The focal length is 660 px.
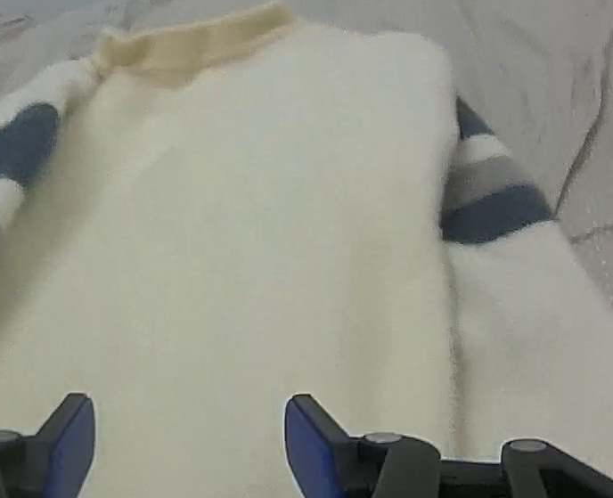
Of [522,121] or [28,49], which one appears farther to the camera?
[28,49]

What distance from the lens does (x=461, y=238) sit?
0.338 metres

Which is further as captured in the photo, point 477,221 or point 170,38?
point 170,38

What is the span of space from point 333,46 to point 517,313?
0.286 meters

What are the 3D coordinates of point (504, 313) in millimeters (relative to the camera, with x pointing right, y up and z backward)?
(90, -28, -289)

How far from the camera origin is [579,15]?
0.528m

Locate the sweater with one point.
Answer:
[222, 253]

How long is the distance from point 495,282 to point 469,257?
0.075 feet

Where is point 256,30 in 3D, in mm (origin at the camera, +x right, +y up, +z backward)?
(-38, 183, -532)

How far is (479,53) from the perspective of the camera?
502 millimetres

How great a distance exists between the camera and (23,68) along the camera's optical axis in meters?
0.696

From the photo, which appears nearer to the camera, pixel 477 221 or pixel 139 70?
pixel 477 221

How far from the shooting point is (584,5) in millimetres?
539

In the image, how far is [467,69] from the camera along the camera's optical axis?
0.484m

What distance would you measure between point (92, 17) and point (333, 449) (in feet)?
2.700

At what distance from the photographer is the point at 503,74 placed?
1.562 feet

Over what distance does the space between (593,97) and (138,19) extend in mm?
548

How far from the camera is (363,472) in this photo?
0.318 feet
